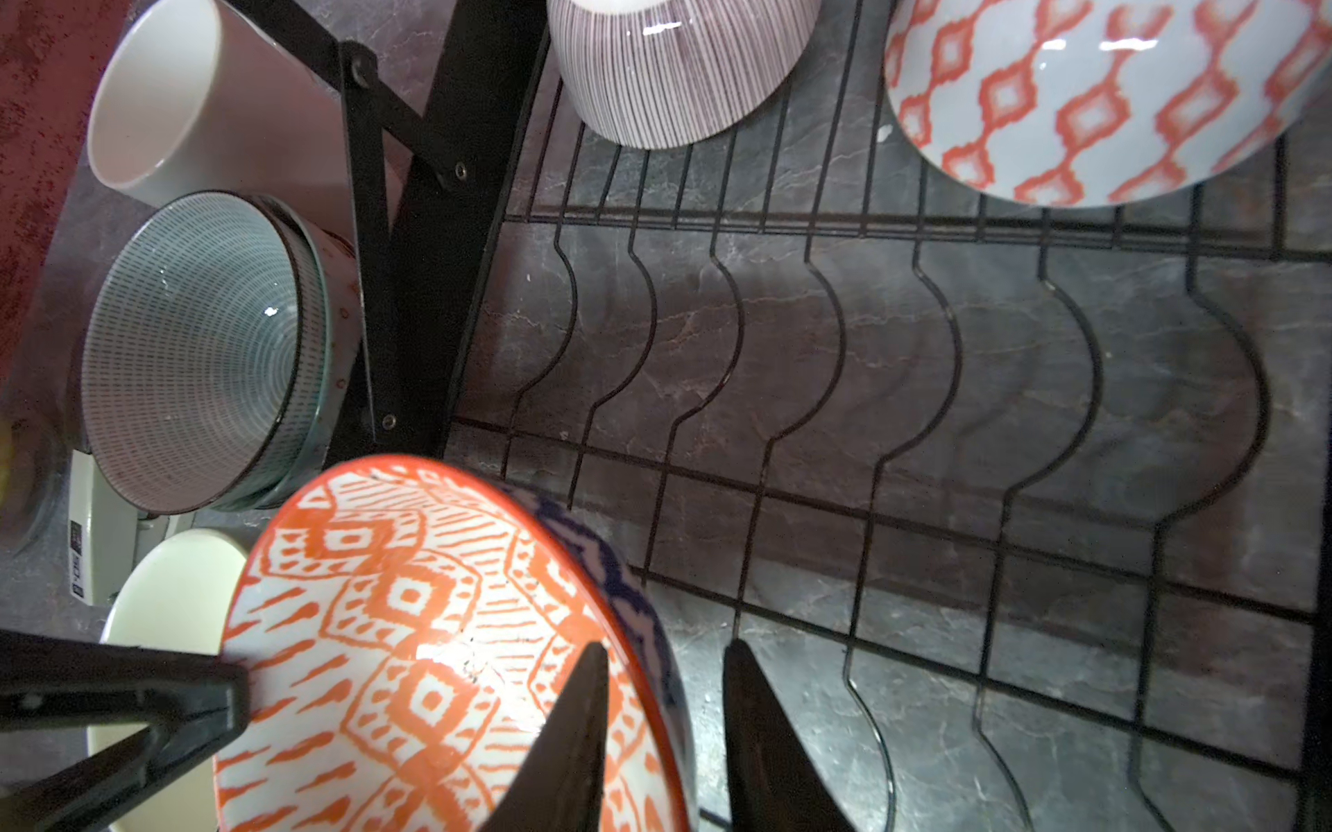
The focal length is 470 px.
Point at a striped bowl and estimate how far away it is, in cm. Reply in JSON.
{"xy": [668, 71], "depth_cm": 17.0}
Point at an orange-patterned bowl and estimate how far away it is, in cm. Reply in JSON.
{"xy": [427, 593], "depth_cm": 12.5}
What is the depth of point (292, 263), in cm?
16.0
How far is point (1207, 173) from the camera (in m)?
0.130
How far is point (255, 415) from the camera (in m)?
0.211
